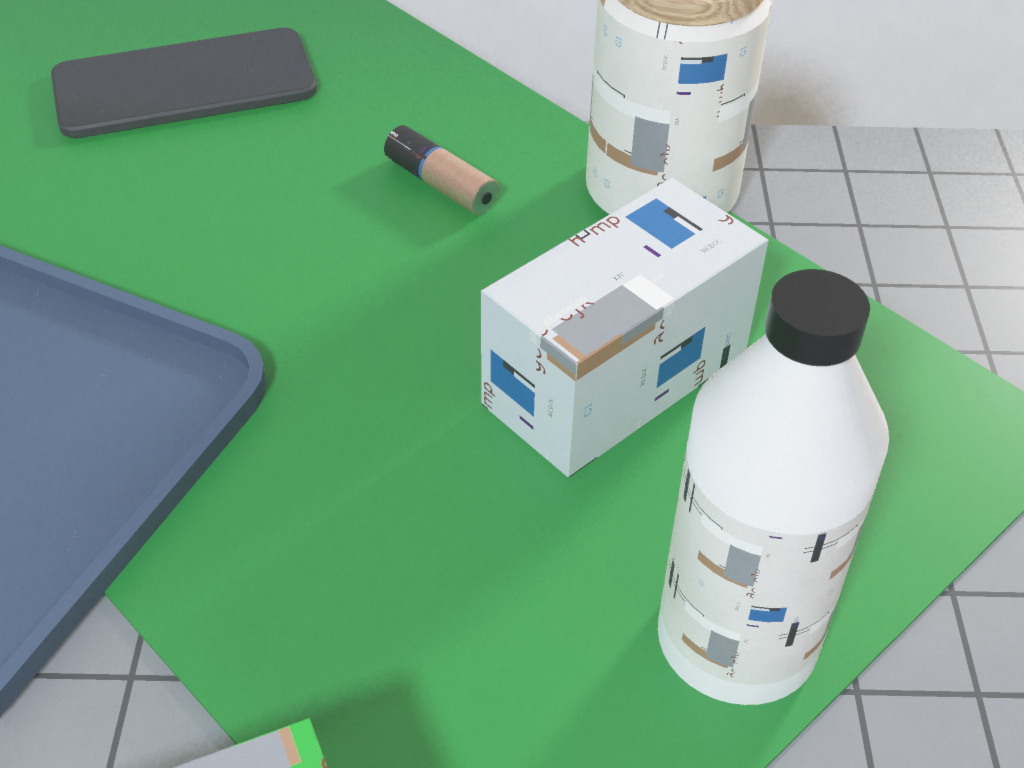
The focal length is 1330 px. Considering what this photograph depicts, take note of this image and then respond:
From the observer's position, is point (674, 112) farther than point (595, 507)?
Yes

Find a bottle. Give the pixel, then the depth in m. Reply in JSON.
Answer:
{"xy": [773, 497], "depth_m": 0.427}

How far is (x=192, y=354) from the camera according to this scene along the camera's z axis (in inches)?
25.24

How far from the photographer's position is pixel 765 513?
433 mm

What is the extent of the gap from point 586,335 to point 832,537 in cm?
15.0

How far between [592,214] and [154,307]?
0.236 meters

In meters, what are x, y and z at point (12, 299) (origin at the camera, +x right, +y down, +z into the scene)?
(-0.250, -0.042, 0.666)

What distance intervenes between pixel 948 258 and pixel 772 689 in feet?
0.974

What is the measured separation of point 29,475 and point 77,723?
0.416 feet

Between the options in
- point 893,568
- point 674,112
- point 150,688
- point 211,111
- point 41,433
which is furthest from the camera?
point 211,111

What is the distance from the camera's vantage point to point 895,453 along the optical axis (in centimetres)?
60.8

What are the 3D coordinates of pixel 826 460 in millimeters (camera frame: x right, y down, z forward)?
(100, 24, 421)

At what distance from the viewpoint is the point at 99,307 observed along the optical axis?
66.3 cm

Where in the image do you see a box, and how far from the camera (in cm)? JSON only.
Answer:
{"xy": [618, 323], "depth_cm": 55.8}

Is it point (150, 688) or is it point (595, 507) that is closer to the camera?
point (150, 688)

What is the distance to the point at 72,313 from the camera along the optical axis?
659 millimetres

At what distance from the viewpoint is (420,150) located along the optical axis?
726 millimetres

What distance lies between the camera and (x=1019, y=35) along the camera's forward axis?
1132mm

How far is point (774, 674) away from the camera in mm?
503
